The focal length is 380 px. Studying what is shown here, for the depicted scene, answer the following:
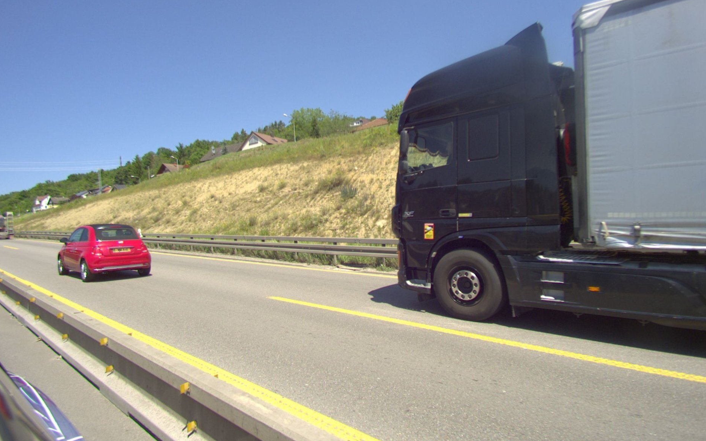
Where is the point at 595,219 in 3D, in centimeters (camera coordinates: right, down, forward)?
(287, -1, 455)

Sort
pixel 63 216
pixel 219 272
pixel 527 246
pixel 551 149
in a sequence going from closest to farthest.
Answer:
pixel 551 149, pixel 527 246, pixel 219 272, pixel 63 216

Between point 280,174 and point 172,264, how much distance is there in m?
21.8

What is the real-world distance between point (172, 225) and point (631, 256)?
3187 centimetres

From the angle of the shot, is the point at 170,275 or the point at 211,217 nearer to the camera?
the point at 170,275

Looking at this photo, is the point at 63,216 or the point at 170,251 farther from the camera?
the point at 63,216

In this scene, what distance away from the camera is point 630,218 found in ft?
14.2

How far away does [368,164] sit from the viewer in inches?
963

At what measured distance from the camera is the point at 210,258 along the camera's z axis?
633 inches

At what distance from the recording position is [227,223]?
84.2 feet

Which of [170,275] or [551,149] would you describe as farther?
[170,275]

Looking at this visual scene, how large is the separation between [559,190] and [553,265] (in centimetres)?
93

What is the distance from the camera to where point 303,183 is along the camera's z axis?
86.2ft

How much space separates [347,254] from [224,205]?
2053cm

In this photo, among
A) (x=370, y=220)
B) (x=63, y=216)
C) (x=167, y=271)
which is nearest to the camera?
(x=167, y=271)

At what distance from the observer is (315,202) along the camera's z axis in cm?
2271

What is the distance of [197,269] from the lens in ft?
40.2

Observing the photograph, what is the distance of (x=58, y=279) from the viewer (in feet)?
34.0

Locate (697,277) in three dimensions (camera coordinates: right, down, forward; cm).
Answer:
(353, 57, 397)

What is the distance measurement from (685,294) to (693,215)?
2.67 ft

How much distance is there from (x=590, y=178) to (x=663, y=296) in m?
1.44

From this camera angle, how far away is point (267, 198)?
26.9 m

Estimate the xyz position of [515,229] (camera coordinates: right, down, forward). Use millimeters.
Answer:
(2183, 121, 5156)
